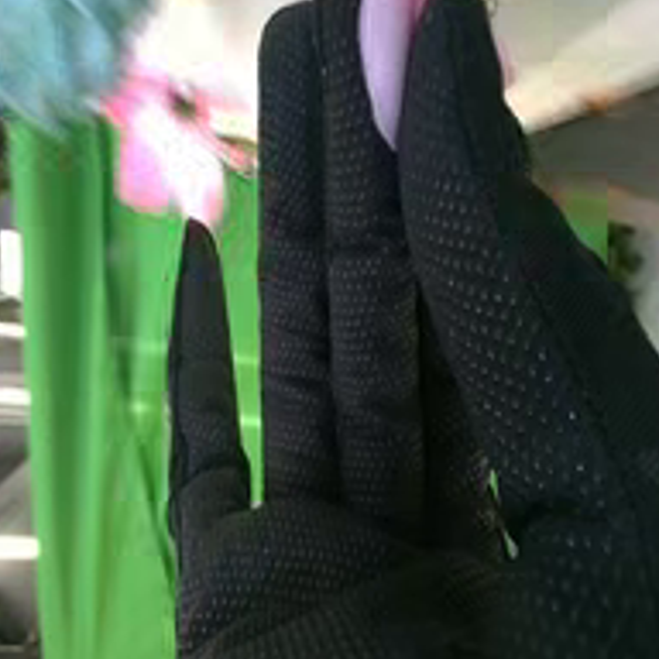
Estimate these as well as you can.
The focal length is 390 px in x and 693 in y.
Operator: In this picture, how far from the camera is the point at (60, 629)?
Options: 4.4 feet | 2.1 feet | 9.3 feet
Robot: 4.4 feet
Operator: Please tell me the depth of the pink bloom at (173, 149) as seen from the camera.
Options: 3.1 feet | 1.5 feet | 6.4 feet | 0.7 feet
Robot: 0.7 feet
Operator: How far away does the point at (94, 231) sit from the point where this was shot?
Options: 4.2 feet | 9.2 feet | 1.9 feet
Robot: 4.2 feet
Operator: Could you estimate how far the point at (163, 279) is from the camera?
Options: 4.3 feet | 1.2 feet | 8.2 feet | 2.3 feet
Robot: 4.3 feet
